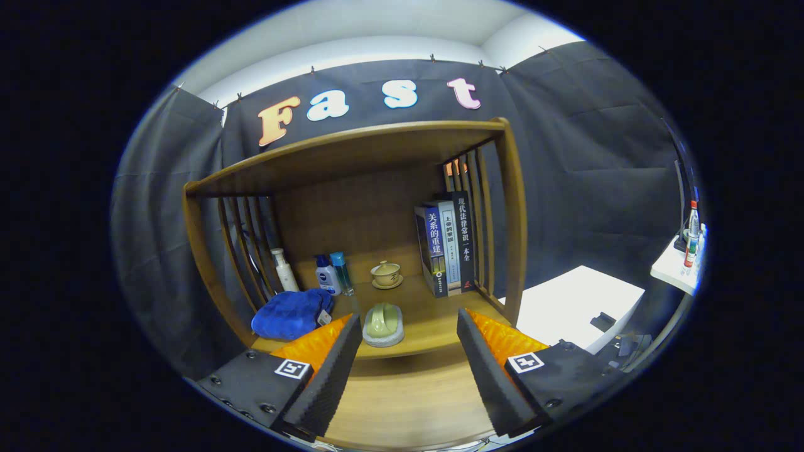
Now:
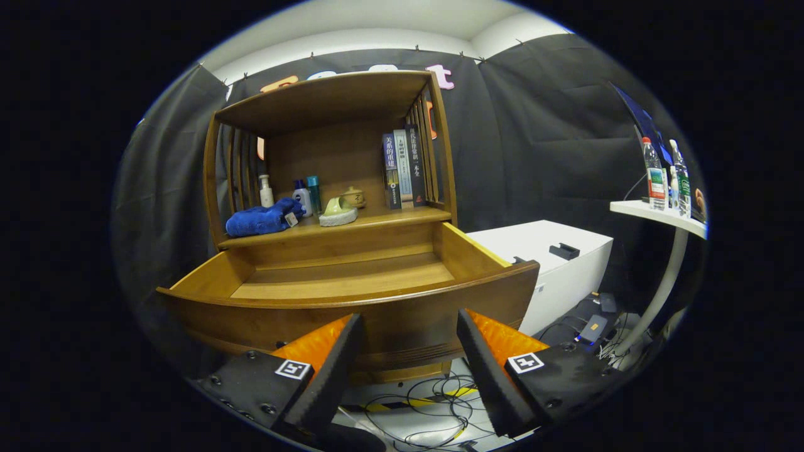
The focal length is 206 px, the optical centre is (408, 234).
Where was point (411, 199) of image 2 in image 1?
[458, 287]
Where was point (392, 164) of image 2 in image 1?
[438, 249]
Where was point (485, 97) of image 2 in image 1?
[514, 117]
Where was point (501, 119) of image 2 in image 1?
[533, 143]
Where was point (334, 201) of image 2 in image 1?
[377, 315]
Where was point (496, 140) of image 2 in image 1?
[529, 169]
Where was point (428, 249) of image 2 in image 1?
hidden
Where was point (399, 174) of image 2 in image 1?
[446, 261]
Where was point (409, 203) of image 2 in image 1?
[456, 290]
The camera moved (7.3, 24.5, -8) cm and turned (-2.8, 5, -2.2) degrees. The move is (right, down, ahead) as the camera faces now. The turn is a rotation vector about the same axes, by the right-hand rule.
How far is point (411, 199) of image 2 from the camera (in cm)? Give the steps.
Match in image 1: (458, 287)
Lens distortion: too large to triangulate
Depth by eye ≈ 59.3 cm
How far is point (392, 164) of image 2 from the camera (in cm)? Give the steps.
Match in image 1: (438, 249)
Lens distortion: too large to triangulate
Depth by eye ≈ 55.6 cm
